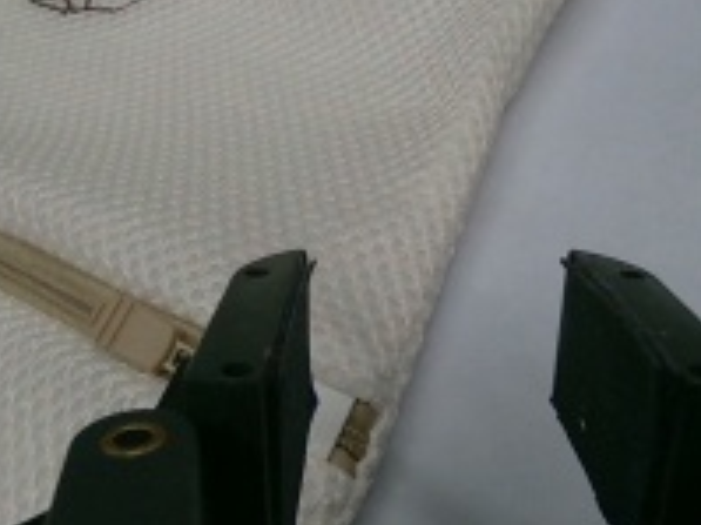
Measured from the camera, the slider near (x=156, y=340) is 155 mm away.
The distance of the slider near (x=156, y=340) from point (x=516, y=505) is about 77 mm.
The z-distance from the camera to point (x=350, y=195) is 173 mm.
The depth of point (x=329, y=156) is 182 mm.
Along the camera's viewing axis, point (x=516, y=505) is 130 mm out.
